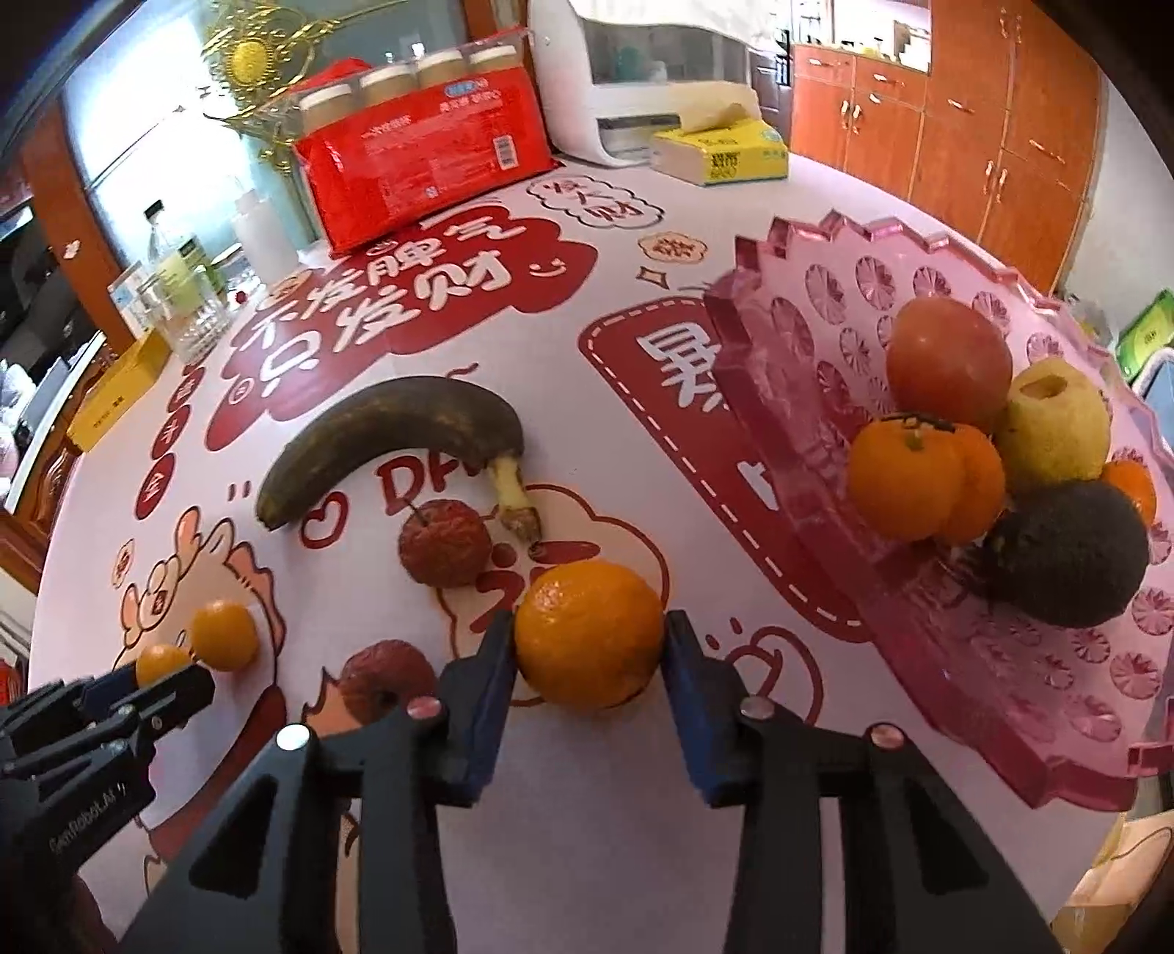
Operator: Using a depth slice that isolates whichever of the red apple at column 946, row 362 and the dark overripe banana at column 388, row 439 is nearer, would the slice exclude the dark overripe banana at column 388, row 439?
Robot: yes
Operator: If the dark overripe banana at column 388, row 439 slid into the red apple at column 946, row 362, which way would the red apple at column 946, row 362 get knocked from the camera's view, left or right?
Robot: right
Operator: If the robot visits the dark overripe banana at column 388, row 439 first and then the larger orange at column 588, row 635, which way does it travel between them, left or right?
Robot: right
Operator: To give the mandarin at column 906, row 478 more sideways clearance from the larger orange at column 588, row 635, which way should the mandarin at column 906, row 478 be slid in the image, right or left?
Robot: right
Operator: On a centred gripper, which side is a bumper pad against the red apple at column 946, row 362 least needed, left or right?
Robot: left
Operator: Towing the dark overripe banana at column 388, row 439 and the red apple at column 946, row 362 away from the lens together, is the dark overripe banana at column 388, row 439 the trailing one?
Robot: no
